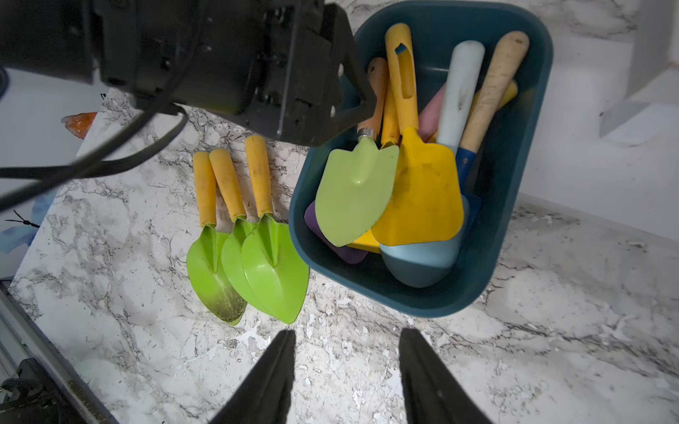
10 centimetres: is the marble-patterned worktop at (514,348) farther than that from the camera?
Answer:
yep
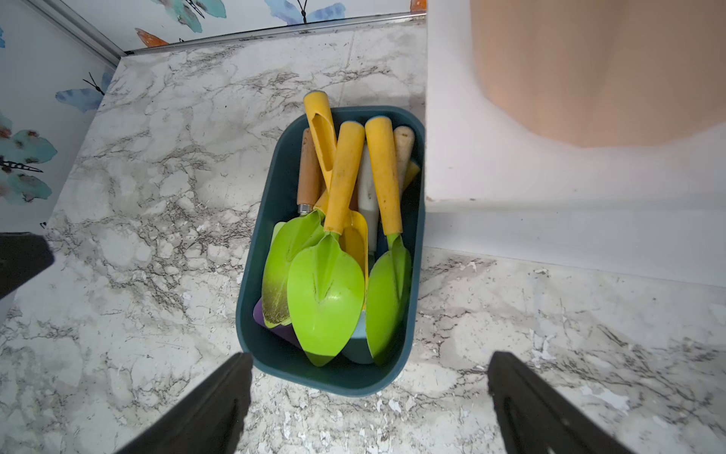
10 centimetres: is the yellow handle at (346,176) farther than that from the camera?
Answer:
yep
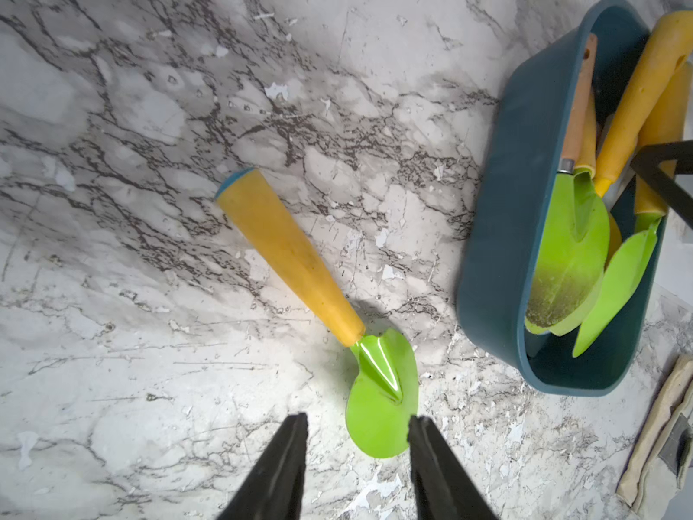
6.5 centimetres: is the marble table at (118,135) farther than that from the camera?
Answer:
yep
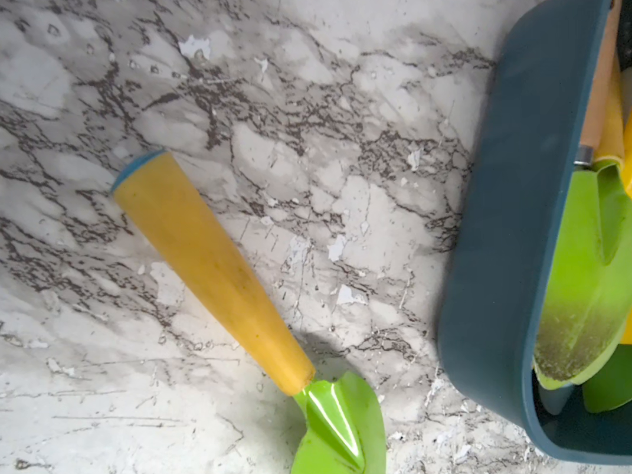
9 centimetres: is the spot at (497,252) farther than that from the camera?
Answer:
yep
